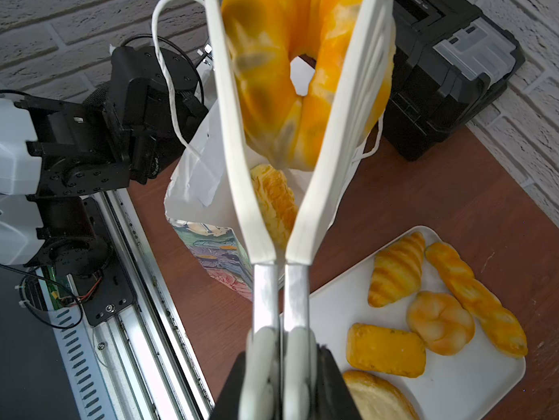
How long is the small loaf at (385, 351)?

About 11.4 centimetres, I think.

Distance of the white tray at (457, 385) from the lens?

Roughly 42.7 centimetres.

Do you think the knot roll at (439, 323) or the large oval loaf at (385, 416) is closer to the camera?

Pretty sure it's the large oval loaf.

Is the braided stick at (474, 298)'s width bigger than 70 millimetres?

nope

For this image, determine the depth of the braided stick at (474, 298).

44.0 centimetres, roughly.

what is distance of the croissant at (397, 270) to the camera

Estimated at 43.6 centimetres.

